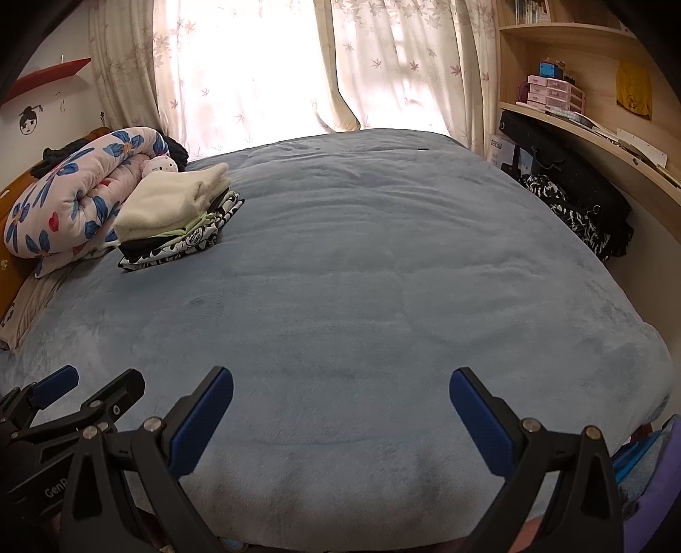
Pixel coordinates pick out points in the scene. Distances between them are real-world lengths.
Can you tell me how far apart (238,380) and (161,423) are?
24.5 cm

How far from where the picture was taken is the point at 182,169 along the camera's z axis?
1.066m

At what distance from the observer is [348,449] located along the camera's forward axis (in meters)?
0.224

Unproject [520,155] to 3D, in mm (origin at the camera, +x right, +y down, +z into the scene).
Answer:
(879, -673, 923)

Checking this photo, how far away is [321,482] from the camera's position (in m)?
0.199

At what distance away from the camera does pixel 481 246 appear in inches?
17.55

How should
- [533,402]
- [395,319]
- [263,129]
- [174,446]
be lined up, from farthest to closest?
[263,129] → [395,319] → [533,402] → [174,446]

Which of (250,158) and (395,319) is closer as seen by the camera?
(395,319)

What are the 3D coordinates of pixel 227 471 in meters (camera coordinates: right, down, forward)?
(-0.117, 0.184, 0.204)

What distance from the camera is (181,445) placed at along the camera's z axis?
0.061 m

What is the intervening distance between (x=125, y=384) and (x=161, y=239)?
1.736ft

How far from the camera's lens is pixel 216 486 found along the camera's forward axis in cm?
18.9

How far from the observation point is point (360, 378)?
284 millimetres

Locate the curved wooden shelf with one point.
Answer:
(616, 149)

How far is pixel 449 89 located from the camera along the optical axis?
3.179ft

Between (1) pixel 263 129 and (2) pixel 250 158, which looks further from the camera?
(1) pixel 263 129

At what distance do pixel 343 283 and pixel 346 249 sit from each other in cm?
9.2

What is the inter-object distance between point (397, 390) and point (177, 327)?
344 mm
